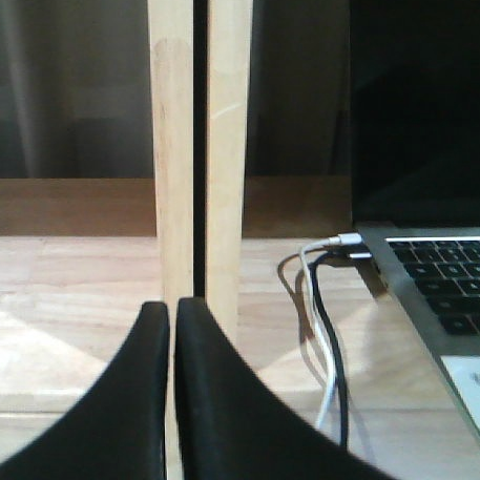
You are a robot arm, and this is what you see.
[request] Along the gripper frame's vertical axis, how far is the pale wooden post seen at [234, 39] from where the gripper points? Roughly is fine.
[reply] Up by 6 cm
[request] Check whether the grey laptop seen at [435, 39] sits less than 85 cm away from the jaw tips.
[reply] Yes
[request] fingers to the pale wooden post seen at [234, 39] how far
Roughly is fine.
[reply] 14 cm
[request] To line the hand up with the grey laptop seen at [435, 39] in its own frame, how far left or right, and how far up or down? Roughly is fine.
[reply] Right by 22 cm, up by 4 cm
